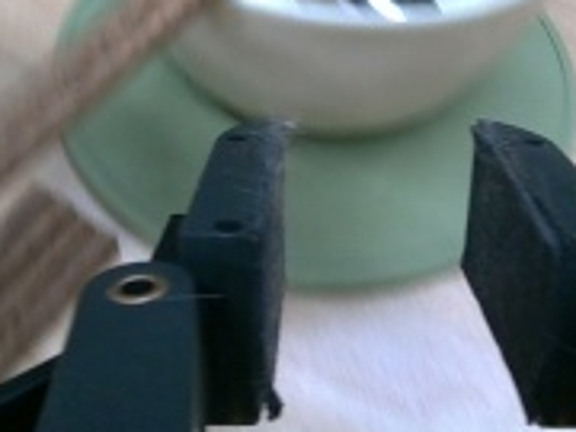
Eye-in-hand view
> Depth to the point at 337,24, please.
From the lens, the point at 337,24 is about 130 mm away.
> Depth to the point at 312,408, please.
From the lens, the point at 312,408 is about 161 mm away.
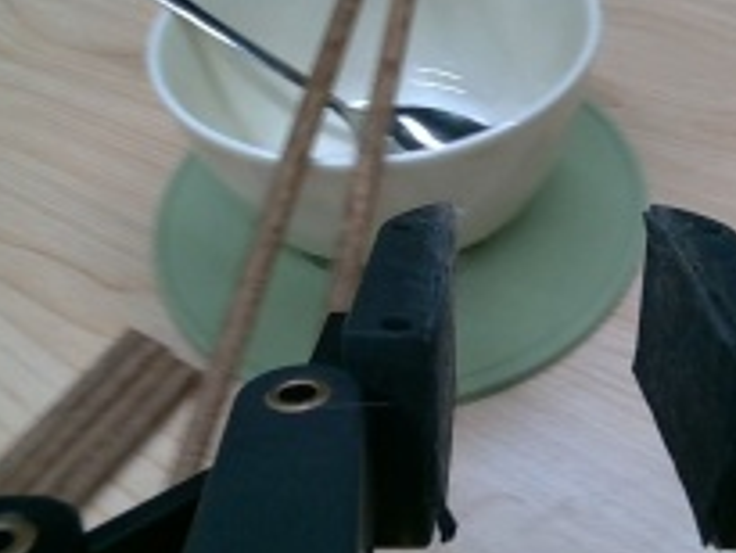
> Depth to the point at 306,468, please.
From the lens, the point at 306,468 is about 63 mm away.
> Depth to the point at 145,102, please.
From the lens, the point at 145,102 is about 320 mm away.
